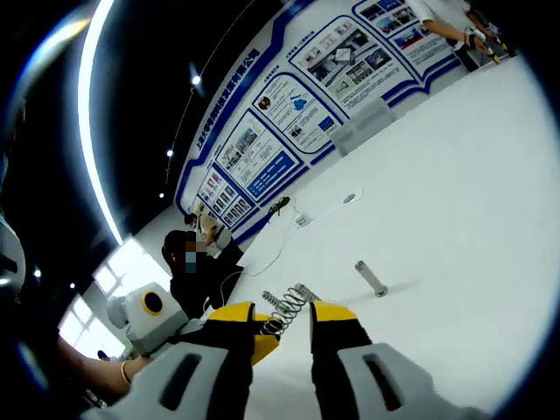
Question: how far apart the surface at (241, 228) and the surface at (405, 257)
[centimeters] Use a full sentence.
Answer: The surface at (241, 228) and the surface at (405, 257) sit about 378.1 centimeters from each other.

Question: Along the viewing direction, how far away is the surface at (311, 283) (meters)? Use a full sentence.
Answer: From the lens, the surface at (311, 283) is about 0.323 meters away.

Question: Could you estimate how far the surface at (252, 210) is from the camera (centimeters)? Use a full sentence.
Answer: In camera coordinates, the surface at (252, 210) has a depth of 335.8 centimeters.

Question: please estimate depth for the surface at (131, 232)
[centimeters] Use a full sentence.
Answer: The surface at (131, 232) sits 351.3 centimeters from the camera.

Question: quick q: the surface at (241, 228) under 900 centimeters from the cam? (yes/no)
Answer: yes

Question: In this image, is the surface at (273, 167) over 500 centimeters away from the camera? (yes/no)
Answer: no

